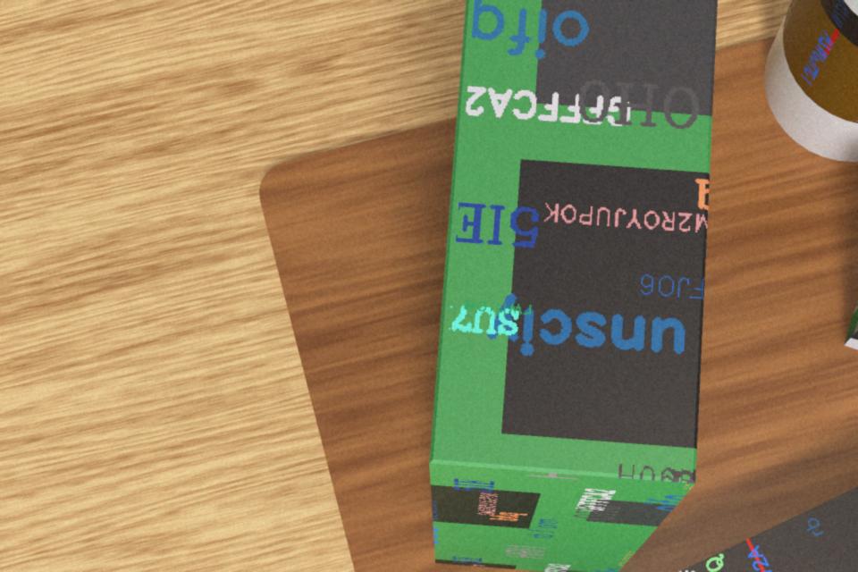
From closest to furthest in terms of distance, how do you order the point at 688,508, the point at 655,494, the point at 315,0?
the point at 655,494, the point at 688,508, the point at 315,0

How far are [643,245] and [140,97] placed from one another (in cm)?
29.6

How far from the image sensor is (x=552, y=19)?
46.2 centimetres

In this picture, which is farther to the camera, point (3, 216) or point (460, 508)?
point (3, 216)

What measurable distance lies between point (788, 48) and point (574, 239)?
0.23m

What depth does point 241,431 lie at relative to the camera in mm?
667

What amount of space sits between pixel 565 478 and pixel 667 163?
77mm

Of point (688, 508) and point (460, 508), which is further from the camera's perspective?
point (688, 508)

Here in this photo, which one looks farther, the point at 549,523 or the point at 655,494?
the point at 549,523

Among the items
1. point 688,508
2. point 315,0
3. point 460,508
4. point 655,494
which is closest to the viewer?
point 655,494

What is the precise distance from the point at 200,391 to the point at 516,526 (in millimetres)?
169

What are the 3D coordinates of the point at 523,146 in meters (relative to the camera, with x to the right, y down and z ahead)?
(0.022, -0.033, 0.455)

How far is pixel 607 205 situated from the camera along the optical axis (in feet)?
1.48

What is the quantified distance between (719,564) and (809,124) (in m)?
0.15

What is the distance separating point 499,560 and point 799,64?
0.19 meters

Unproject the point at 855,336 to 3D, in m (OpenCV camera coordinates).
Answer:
(0.143, 0.017, 0.654)

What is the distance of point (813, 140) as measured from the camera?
2.221 ft

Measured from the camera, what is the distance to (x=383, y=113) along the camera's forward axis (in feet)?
2.27

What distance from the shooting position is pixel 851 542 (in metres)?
0.64

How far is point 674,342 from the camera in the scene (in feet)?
1.45

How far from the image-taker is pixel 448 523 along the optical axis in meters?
0.54

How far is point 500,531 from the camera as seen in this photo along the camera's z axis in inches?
21.72

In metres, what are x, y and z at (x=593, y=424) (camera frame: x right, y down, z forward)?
(0.037, 0.031, 0.439)
